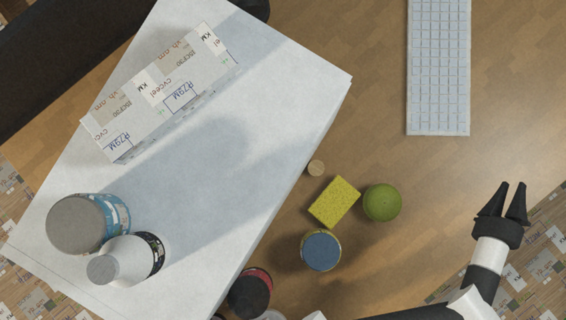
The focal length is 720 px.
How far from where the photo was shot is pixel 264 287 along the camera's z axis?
4.211 feet

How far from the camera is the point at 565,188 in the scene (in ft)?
7.405

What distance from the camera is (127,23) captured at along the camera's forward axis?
4.798 feet

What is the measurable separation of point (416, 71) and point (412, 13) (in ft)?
0.399

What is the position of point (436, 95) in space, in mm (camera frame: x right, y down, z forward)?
(314, -133, 1471)

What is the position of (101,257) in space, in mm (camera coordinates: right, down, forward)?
(-184, 98, 727)

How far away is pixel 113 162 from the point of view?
90.1 cm

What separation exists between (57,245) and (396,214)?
766 millimetres

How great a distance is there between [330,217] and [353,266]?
0.387ft

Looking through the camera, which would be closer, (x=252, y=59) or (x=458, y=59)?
(x=252, y=59)

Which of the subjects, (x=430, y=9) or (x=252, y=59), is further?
(x=430, y=9)

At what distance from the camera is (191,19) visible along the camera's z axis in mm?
971

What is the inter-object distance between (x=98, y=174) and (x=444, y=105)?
77.8cm

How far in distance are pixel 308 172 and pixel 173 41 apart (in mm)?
573

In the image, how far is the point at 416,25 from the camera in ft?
4.842

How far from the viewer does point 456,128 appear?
1.464 metres

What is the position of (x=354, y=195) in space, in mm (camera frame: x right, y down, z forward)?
(143, 71, 1444)

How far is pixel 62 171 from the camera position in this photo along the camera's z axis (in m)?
0.965

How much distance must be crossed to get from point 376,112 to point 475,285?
515mm

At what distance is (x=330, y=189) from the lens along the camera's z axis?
1445mm

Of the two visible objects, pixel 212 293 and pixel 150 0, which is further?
pixel 150 0
